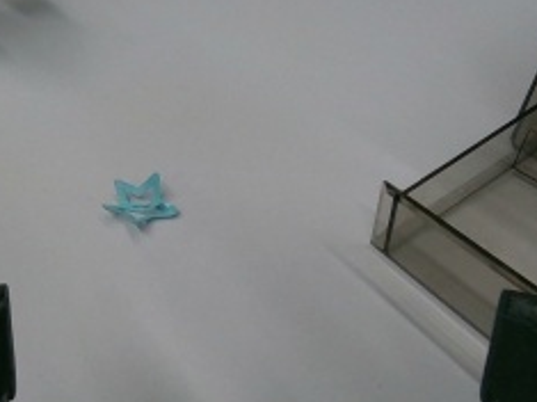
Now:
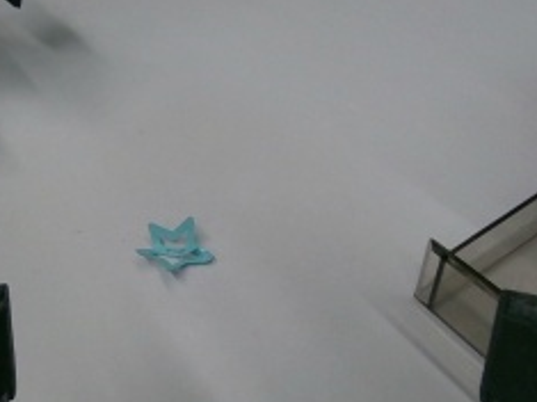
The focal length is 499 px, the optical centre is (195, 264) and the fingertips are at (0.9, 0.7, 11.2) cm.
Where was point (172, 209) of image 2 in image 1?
[138, 167]
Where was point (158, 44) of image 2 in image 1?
[131, 13]
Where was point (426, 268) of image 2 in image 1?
[380, 215]
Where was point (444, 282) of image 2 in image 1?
[397, 227]
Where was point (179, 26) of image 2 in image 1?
out of view
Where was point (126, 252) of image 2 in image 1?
[93, 208]
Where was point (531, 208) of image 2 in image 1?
[476, 158]
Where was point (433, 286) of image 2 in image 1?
[387, 231]
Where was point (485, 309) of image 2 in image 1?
[440, 254]
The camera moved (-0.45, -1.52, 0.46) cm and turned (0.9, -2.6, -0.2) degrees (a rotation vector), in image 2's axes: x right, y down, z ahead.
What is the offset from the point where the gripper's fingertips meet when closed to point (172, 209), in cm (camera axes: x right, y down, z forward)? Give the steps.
Match in image 1: (138, 167)
Lens distortion: small
Without the rotation = (138, 167) rotated by (-0.9, 2.6, 0.2) degrees = (161, 175)
Parallax in y = 175 − 209 = -34 px
Pixels from centre = 175 − 264 = -89 px
Depth = (focal length × move down − pixels from centre × move ahead) ÷ parallax = (499 × (-1.52) − (-89) × 0.46) ÷ (-34) = (-758.48 − (-40.94)) ÷ (-34) = -717.54 ÷ (-34) = 21.1 cm
Right of the camera = (x − centre x) × depth ÷ focal length = (172 − 195) × 21.1 ÷ 499 = -1.0 cm
Down from the camera = (y − centre y) × depth ÷ focal length = (209 − 264) × 21.1 ÷ 499 = -2.3 cm
From the fingertips = (right, down, depth) − fingertips = (-1.0, -2.3, 21.1) − (0.9, 0.7, 11.2) = (-1.9, -3.0, 9.9) cm
Between the fingers? no
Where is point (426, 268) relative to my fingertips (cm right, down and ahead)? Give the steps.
Match in image 1: (380, 215)
Lens distortion: small
Without the rotation = (380, 215) rotated by (-0.9, 2.6, 0.2) degrees = (406, 223)
Parallax in y = 223 − 268 = -45 px
Pixels from centre = 223 − 264 = -41 px
Depth = (focal length × move down − pixels from centre × move ahead) ÷ parallax = (499 × (-1.52) − (-41) × 0.46) ÷ (-45) = (-758.48 − (-18.86)) ÷ (-45) = -739.62 ÷ (-45) = 16.4 cm
Right of the camera = (x − centre x) × depth ÷ focal length = (426 − 195) × 16.4 ÷ 499 = 7.6 cm
Down from the camera = (y − centre y) × depth ÷ focal length = (268 − 264) × 16.4 ÷ 499 = 0.1 cm
From the fingertips = (right, down, depth) − fingertips = (7.6, 0.1, 16.4) − (0.9, 0.7, 11.2) = (6.7, -0.6, 5.2) cm
Between the fingers? no
